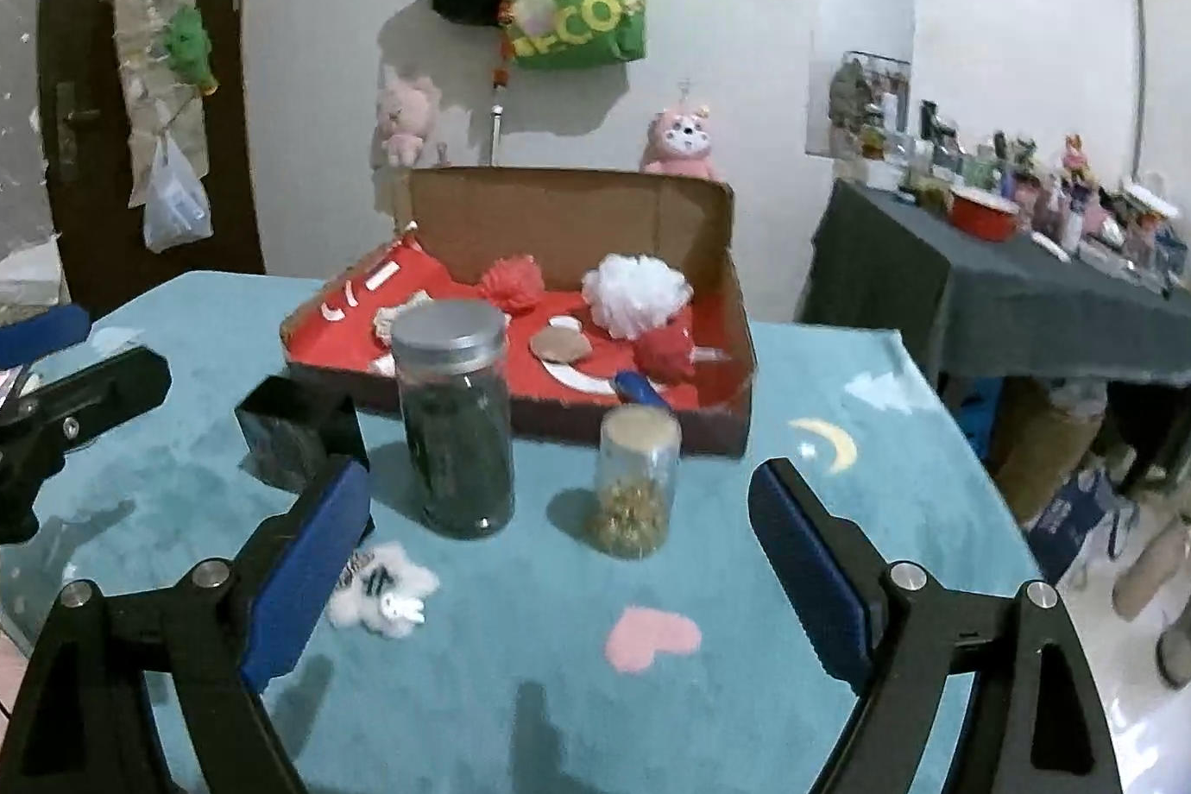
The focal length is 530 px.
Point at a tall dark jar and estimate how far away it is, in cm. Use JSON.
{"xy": [455, 414], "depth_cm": 24.6}
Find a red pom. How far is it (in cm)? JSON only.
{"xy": [509, 284], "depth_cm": 51.4}
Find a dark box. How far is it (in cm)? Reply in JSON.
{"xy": [299, 433], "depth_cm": 27.5}
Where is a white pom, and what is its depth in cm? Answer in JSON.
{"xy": [636, 293], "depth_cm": 47.8}
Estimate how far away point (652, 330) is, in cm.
45.3
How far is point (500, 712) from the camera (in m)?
0.185
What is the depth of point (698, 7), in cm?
114.7
